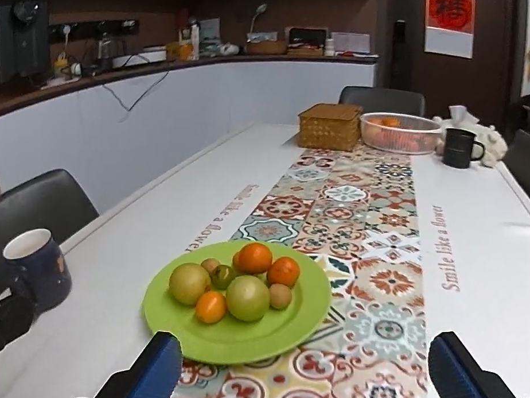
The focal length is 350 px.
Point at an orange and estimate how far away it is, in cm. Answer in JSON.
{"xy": [285, 271], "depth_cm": 40.7}
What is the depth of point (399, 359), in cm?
33.9
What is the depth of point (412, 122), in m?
1.105
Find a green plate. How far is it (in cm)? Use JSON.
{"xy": [231, 341], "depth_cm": 35.0}
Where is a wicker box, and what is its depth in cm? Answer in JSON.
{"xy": [327, 126], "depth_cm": 95.2}
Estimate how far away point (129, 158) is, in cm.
130.3
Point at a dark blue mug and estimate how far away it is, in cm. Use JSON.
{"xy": [36, 266], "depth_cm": 34.6}
